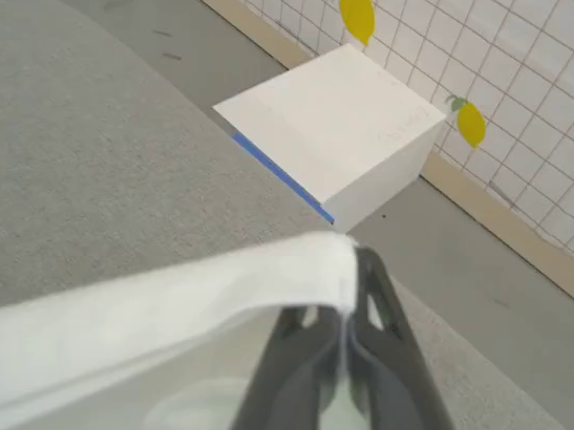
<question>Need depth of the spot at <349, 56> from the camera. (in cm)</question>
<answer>I'd say 88.1 centimeters.</answer>
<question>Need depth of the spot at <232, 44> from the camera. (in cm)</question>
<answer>I'd say 109.4 centimeters.</answer>
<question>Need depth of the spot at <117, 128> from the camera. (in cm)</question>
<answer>I'd say 39.6 centimeters.</answer>
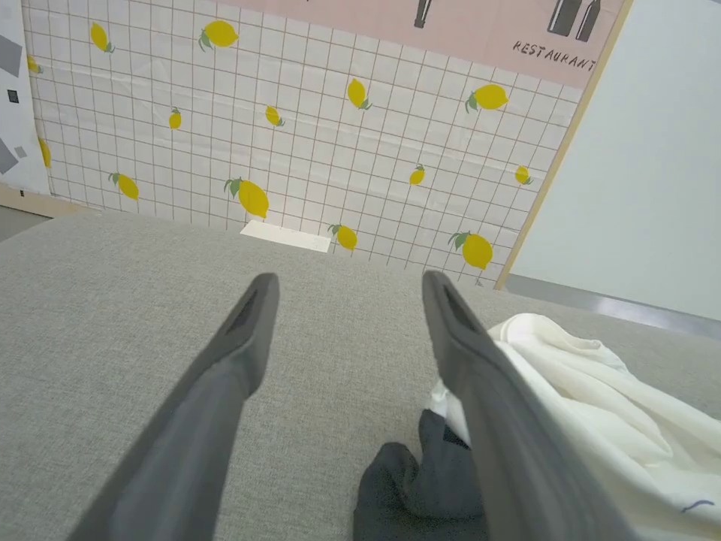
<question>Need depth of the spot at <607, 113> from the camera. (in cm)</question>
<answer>I'd say 98.6 centimeters.</answer>
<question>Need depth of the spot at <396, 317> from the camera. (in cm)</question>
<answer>I'd say 36.0 centimeters.</answer>
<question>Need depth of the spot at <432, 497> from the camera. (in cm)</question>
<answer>I'd say 21.0 centimeters.</answer>
